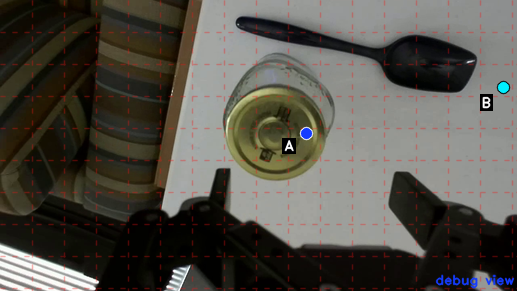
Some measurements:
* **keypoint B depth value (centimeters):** 33.2
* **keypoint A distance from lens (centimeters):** 18.5
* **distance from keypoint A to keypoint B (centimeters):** 29.0
